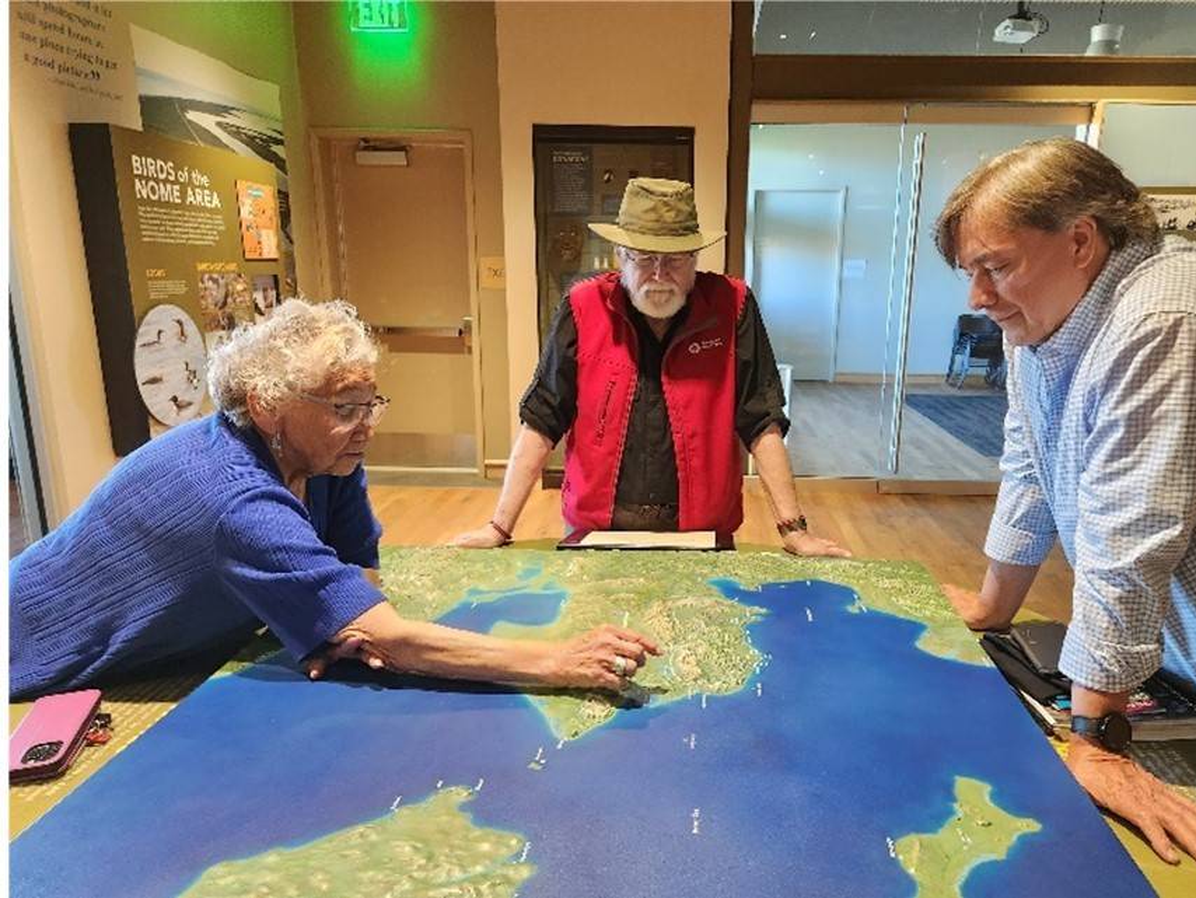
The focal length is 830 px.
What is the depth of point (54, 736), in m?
1.11
